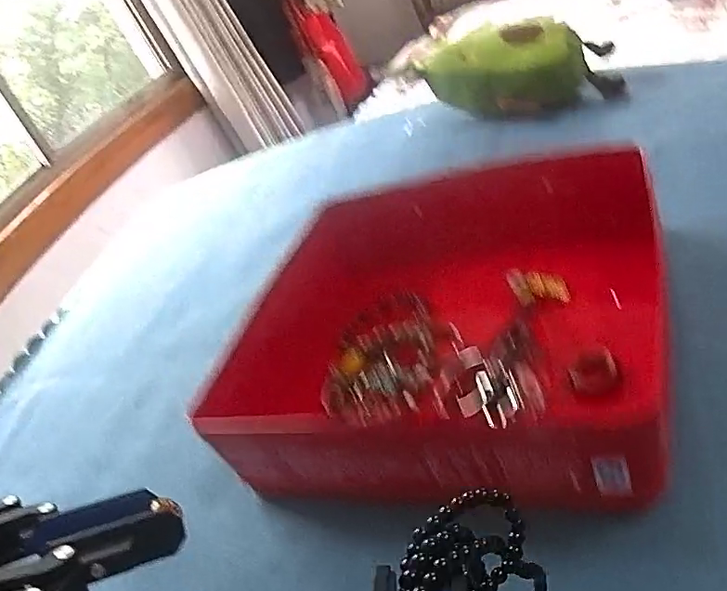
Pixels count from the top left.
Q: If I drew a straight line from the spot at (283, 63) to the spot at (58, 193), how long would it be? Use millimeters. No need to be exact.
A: 1183 millimeters
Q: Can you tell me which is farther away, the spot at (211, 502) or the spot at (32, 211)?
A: the spot at (32, 211)
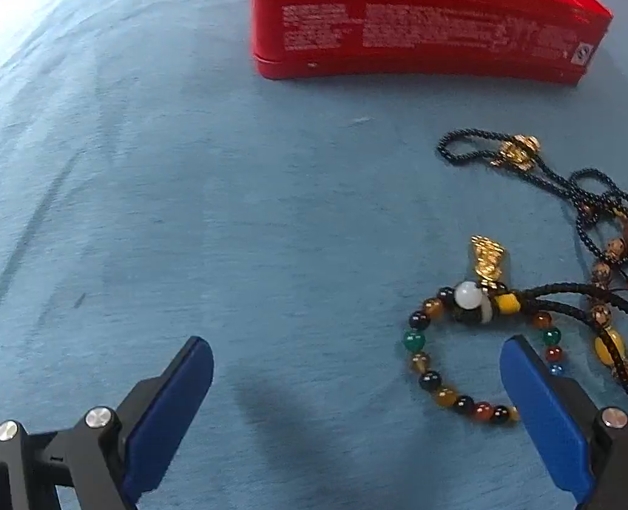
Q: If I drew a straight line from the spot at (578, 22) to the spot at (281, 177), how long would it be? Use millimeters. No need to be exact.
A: 221 millimeters
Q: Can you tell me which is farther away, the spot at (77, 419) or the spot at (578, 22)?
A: the spot at (578, 22)
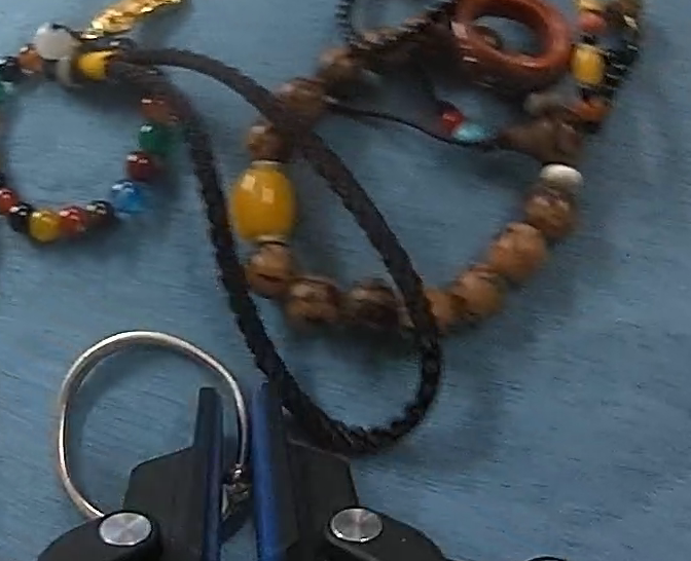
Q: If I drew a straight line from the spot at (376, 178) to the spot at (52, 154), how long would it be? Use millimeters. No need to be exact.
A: 85 millimeters
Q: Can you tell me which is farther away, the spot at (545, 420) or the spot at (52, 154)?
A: the spot at (52, 154)
